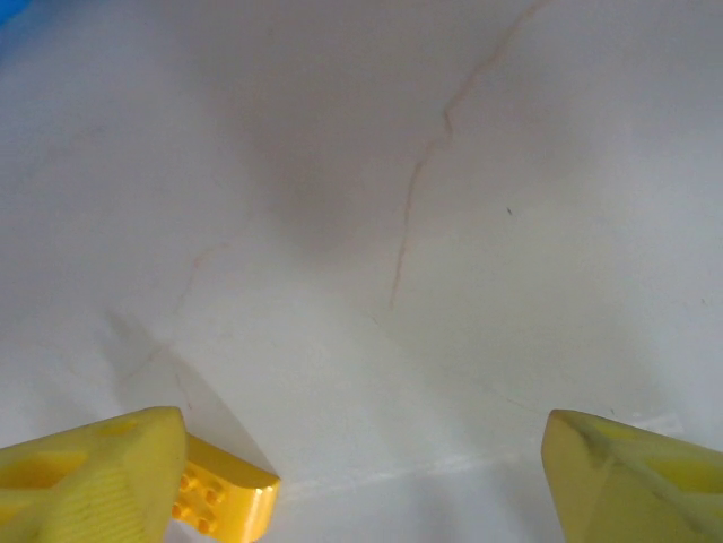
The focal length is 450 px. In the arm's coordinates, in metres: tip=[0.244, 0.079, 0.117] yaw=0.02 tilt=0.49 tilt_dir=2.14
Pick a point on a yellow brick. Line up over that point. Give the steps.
Yellow brick: at (227, 492)
Going straight down, the gripper lands at: (429, 336)
Gap right in the image ≈ -0.092 m
Gap up in the image ≈ -0.077 m
Image right, in the arm's axes = (cos(yaw), sin(yaw)) = (cos(0.02), sin(0.02)) = (1.000, 0.020)
Image up, in the arm's axes = (-sin(yaw), cos(yaw)) = (-0.020, 1.000)
Move = gap right × image right + gap up × image up = -0.092 × (1.000, 0.020) + (-0.077) × (-0.020, 1.000) = (-0.090, -0.079) m
New position = tip + move = (0.244, 0.079) + (-0.090, -0.079) = (0.154, 0.000) m
Length of the move = √((-0.090)² + (-0.079)²) = 0.120 m
Lined up before the move (within 0.02 m)? 0.120 ≥ 0.02, so no
